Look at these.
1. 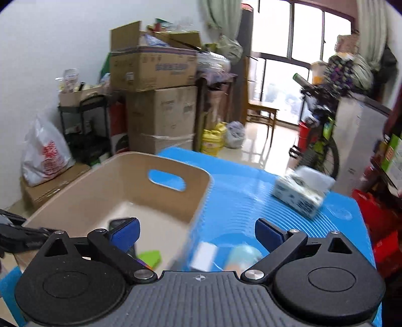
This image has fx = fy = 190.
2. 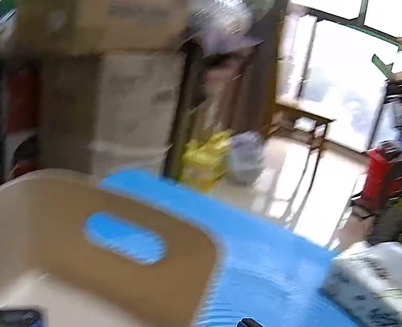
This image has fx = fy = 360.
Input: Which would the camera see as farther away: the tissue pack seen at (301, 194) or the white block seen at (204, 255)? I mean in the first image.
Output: The tissue pack
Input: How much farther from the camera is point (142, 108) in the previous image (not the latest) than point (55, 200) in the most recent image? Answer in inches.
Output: 24.8 inches
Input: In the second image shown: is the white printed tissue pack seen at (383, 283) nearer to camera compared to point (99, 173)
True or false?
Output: True
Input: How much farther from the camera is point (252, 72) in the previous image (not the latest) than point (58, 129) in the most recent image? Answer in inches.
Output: 46.1 inches
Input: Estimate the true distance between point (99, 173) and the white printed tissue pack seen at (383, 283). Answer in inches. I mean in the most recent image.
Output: 33.6 inches
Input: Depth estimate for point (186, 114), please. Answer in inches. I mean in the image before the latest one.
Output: 46.5 inches
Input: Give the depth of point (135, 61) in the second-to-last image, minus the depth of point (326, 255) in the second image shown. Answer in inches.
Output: 7.9 inches
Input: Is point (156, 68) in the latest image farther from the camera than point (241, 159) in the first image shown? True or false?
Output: False
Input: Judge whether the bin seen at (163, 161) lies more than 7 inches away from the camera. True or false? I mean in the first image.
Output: True
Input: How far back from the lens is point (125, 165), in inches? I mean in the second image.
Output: 45.0 inches
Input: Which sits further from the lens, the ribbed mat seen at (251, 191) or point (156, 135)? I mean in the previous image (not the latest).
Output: Point (156, 135)
